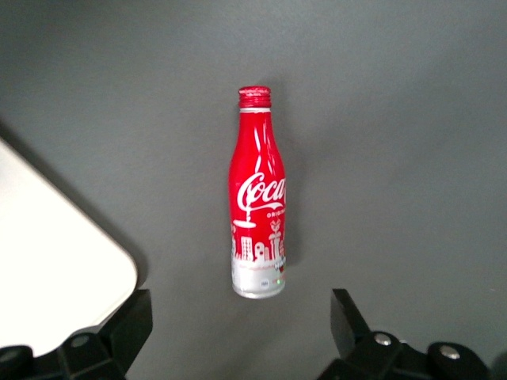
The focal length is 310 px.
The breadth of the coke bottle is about 4.9 centimetres.
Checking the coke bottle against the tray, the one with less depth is the coke bottle.
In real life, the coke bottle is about 18.6 centimetres long.
